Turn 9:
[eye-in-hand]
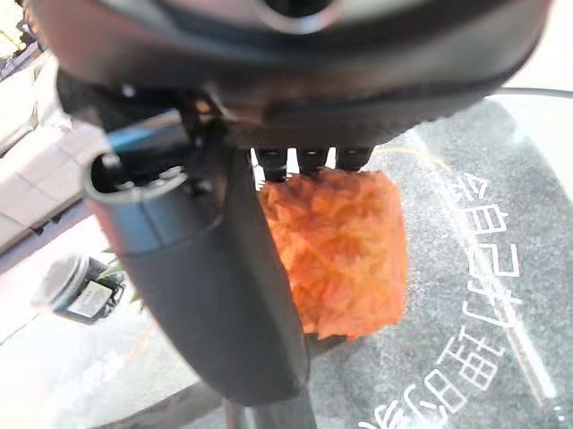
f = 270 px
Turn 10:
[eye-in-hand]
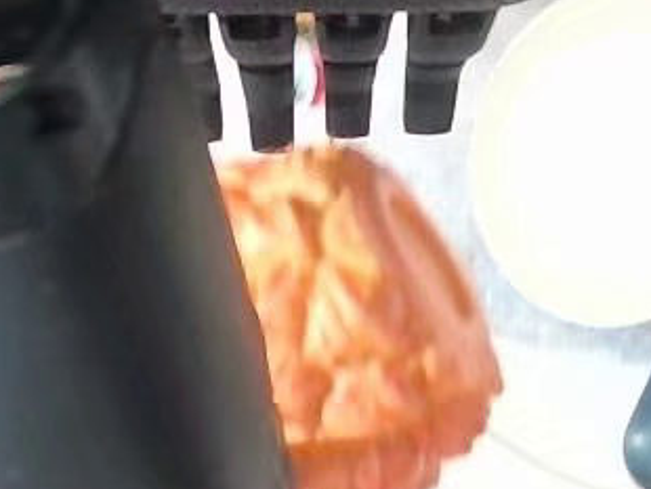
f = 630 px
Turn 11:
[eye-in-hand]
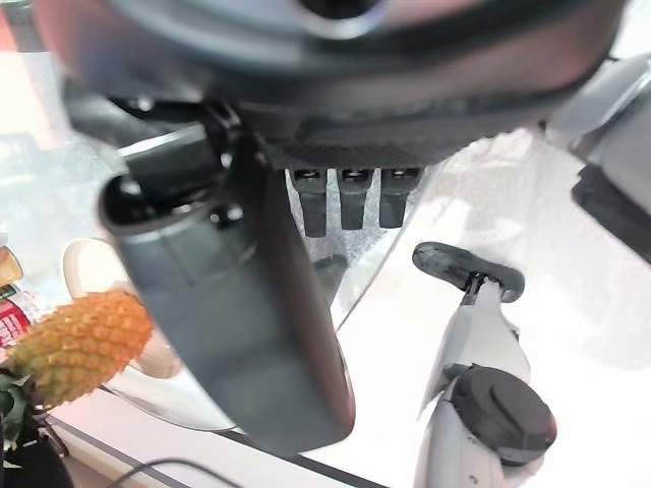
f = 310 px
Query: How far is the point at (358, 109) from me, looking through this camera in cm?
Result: about 4.7 centimetres
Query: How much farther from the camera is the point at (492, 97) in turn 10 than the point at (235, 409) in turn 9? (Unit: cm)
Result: 29.7 centimetres
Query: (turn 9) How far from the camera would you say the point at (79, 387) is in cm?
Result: about 25.3 centimetres
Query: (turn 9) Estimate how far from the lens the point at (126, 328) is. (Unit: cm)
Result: about 26.1 centimetres
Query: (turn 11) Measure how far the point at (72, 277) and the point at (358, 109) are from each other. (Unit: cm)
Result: about 46.6 centimetres
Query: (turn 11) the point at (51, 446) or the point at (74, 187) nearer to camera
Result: the point at (51, 446)
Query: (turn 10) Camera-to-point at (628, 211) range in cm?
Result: about 35.2 centimetres
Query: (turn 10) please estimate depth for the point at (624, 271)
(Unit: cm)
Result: about 35.5 centimetres
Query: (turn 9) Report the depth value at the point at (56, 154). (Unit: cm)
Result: about 115.9 centimetres
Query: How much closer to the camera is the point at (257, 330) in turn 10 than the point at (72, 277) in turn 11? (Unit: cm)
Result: 30.7 centimetres
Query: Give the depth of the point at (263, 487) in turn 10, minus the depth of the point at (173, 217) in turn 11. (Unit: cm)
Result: 3.3 centimetres
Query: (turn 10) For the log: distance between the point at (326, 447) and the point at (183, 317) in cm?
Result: about 5.1 centimetres
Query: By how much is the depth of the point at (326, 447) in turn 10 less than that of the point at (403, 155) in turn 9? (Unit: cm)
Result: 9.9 centimetres
